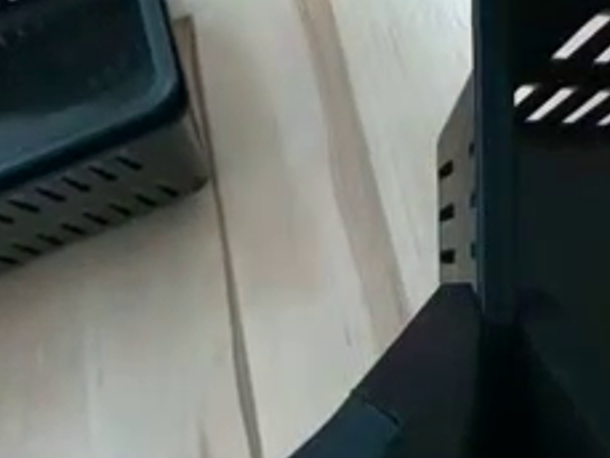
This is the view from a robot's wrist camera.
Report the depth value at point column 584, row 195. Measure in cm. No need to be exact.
It's 16 centimeters away.

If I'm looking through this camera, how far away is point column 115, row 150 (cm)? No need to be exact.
Estimated at 21 centimeters.

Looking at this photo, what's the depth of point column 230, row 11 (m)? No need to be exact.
Roughly 0.28 meters from the viewpoint.

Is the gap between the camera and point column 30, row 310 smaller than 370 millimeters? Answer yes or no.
Yes

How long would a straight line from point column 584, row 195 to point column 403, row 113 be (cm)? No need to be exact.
Looks like 10 centimeters.

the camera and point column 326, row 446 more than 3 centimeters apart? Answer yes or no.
Yes

